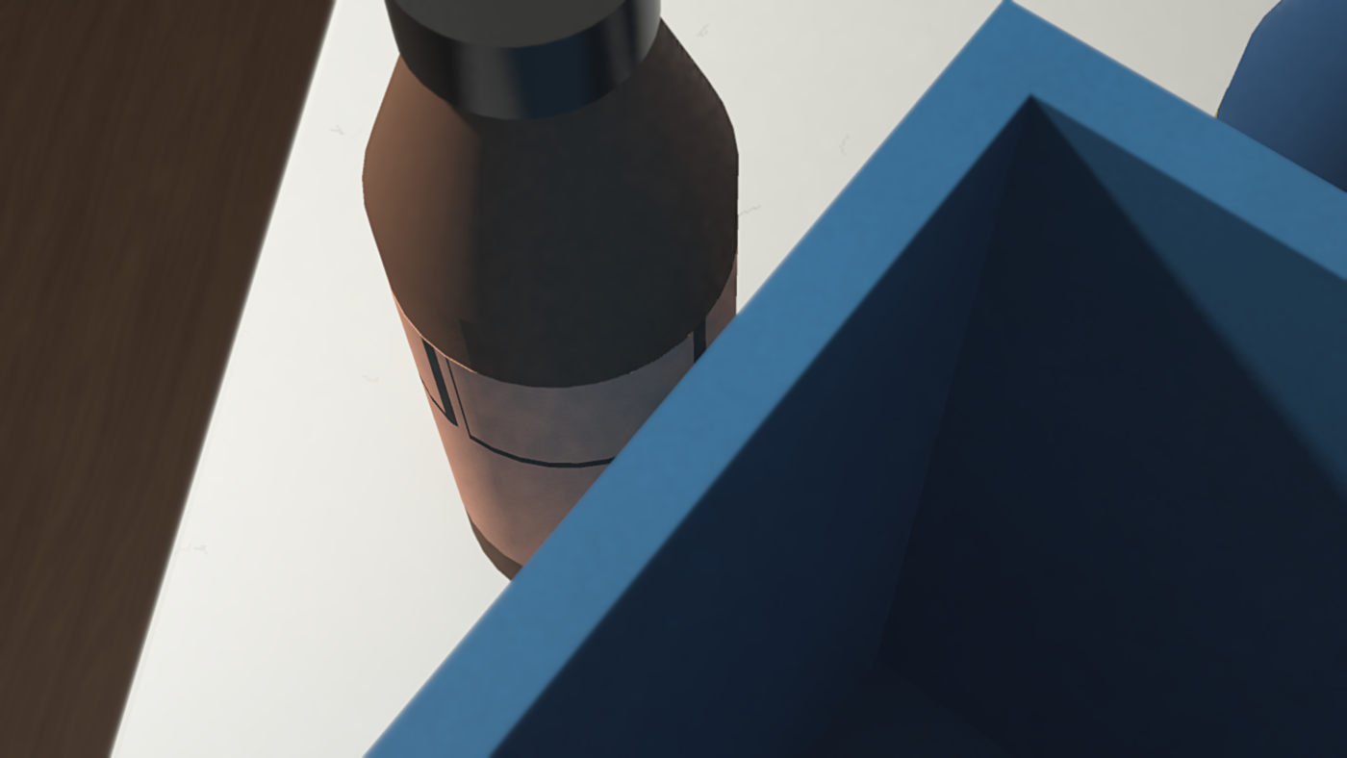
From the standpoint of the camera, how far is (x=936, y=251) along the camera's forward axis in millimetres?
163

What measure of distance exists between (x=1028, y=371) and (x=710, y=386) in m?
0.061

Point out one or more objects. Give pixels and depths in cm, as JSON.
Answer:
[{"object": "bottle", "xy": [548, 239], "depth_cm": 21.1}]

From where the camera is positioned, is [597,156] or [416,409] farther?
[416,409]

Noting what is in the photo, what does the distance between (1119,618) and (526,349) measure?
0.082 metres

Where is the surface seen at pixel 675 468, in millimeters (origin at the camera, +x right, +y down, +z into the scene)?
(0, 7, 143)

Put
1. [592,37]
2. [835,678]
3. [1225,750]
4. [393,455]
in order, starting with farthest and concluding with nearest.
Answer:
[393,455]
[835,678]
[1225,750]
[592,37]

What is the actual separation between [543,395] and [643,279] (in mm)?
26

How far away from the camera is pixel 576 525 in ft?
0.463

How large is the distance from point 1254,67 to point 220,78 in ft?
4.247

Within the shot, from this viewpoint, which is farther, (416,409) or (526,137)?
(416,409)

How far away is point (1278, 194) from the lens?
6.01 inches

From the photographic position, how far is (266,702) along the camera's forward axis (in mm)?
310

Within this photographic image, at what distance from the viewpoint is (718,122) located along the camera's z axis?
225 mm

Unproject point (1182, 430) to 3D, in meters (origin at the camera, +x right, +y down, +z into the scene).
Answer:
(0.052, 0.005, 0.184)

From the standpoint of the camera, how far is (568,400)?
0.238 metres

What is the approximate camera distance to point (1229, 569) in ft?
0.660

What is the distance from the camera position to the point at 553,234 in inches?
8.27
